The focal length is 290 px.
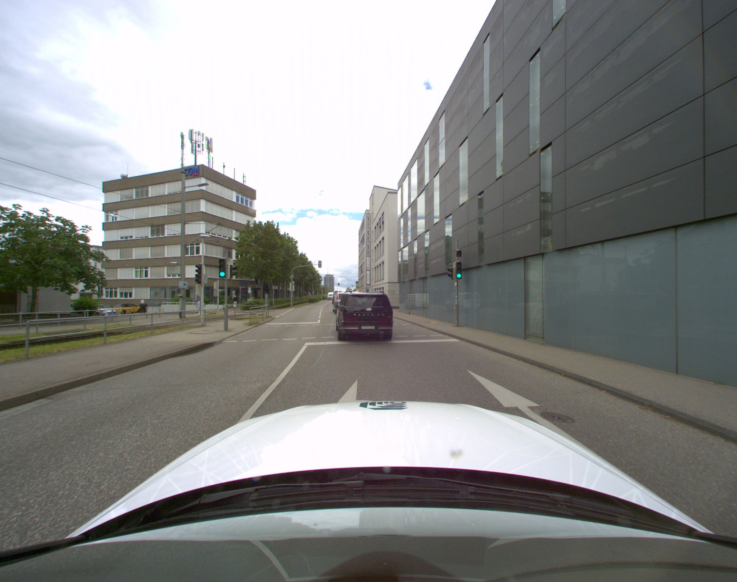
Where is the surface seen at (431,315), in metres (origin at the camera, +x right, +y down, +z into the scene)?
(4.42, 1.70, 19.68)

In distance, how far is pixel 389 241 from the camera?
3627 centimetres

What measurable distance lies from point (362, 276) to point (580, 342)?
66762 millimetres

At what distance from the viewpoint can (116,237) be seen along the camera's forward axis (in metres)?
51.0

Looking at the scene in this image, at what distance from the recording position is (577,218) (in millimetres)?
7346

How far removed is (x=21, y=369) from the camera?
626 centimetres

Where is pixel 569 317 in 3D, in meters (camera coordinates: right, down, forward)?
(5.60, 0.72, 7.75)

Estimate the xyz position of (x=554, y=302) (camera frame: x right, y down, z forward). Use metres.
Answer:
(5.53, 0.34, 8.30)

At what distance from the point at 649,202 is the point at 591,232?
138cm

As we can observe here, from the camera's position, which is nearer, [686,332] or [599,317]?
[686,332]

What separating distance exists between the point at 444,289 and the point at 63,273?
26231 millimetres

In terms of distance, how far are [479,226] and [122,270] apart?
59.9 metres

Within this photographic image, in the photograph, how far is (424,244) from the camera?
20772 mm

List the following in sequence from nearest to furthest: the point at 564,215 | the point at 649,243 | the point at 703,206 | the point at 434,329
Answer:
the point at 703,206, the point at 649,243, the point at 564,215, the point at 434,329

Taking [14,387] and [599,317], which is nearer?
[14,387]

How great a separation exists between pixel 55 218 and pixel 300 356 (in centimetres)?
2451

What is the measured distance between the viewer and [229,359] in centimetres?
750

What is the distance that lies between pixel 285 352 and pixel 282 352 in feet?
0.24

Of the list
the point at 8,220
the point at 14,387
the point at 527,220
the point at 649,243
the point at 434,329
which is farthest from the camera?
the point at 8,220

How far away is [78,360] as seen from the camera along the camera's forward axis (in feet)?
23.4

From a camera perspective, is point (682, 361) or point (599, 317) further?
point (599, 317)

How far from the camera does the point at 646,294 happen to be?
575 cm

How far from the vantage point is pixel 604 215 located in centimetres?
659
